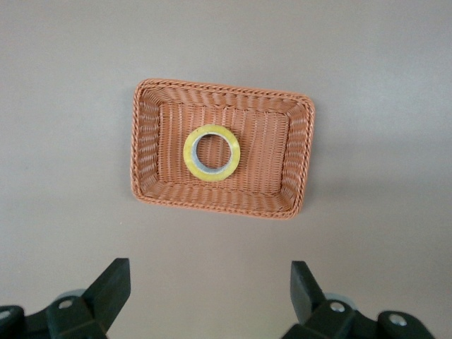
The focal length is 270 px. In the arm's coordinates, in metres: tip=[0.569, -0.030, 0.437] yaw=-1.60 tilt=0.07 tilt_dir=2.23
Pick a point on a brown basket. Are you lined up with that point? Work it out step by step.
Brown basket: pixel (270, 123)
Spot straight below the gripper: (234, 174)
Offset right in the image ≈ 0.076 m
Offset up in the image ≈ 0.107 m
Image right, in the arm's axes = (cos(yaw), sin(yaw)) = (cos(-1.60), sin(-1.60)) = (-0.029, -1.000)
Image up, in the arm's axes = (-sin(yaw), cos(yaw)) = (1.000, -0.029)
Move = offset right × image right + offset up × image up = 0.076 × (-0.029, -1.000) + 0.107 × (1.000, -0.029) = (0.105, -0.079) m
Target = tip + move = (0.569, -0.030) + (0.105, -0.079) = (0.674, -0.109) m
Length of the move = √(0.105² + (-0.079)²) = 0.131 m
Lined up (within 0.02 m)? 0.131 ≥ 0.02, so no
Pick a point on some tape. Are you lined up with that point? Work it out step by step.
Tape: pixel (203, 172)
Spot straight below the gripper: (234, 174)
Offset right in the image ≈ -0.062 m
Offset up in the image ≈ 0.010 m
Image right, in the arm's axes = (cos(yaw), sin(yaw)) = (cos(-1.60), sin(-1.60)) = (-0.029, -1.000)
Image up, in the arm's axes = (-sin(yaw), cos(yaw)) = (1.000, -0.029)
Move = offset right × image right + offset up × image up = -0.062 × (-0.029, -1.000) + 0.010 × (1.000, -0.029) = (0.012, 0.062) m
Target = tip + move = (0.569, -0.030) + (0.012, 0.062) = (0.581, 0.032) m
Length of the move = √(0.012² + 0.062²) = 0.063 m
Lined up (within 0.02 m)? 0.063 ≥ 0.02, so no
